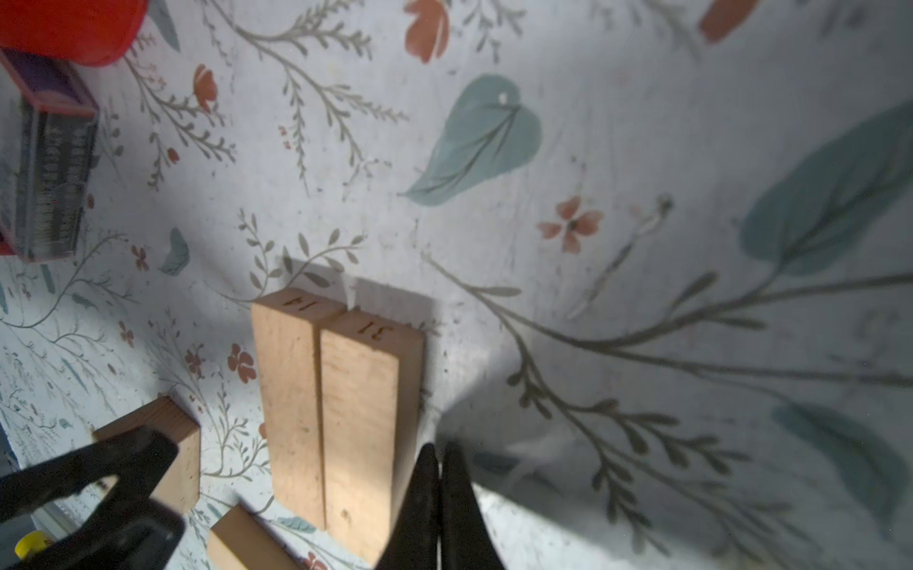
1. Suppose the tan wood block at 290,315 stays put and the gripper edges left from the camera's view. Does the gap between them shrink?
Yes
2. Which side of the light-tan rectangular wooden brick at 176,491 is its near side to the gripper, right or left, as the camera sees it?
Right
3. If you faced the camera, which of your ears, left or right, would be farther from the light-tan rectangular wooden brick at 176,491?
Left
